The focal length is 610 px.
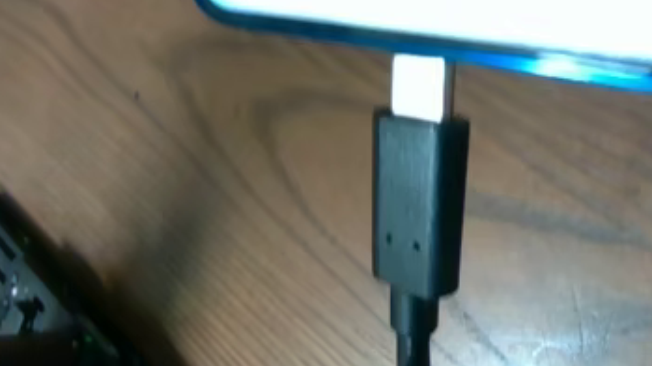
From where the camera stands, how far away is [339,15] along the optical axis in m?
0.07

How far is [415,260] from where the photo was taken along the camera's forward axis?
8.2cm

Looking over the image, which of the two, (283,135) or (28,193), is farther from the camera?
(28,193)

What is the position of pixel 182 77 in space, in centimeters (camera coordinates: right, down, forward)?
(-8.7, -6.5, 39.4)

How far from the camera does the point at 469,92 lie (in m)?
0.27

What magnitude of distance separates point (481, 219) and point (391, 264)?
184 millimetres

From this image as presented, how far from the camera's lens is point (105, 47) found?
1.474ft

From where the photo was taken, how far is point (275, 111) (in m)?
0.34

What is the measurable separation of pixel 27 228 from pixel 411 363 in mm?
463

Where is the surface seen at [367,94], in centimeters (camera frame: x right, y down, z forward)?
(2.2, -4.4, 30.6)

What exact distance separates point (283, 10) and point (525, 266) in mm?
199

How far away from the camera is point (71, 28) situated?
479 mm

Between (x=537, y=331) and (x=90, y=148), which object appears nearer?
(x=537, y=331)

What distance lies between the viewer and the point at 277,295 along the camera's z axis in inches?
12.74

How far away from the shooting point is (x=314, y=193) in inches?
12.52

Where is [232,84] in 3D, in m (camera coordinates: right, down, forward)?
(-0.053, -0.056, 0.366)

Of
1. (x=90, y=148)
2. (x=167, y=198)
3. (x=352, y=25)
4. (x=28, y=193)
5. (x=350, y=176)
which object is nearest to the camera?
(x=352, y=25)

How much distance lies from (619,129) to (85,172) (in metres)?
0.36

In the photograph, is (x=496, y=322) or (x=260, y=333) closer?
(x=496, y=322)

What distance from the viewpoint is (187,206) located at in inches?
14.82

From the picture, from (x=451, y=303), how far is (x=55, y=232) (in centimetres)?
32.0

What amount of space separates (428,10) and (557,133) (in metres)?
0.20

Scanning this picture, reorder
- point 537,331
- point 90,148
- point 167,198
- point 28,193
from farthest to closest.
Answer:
point 28,193, point 90,148, point 167,198, point 537,331
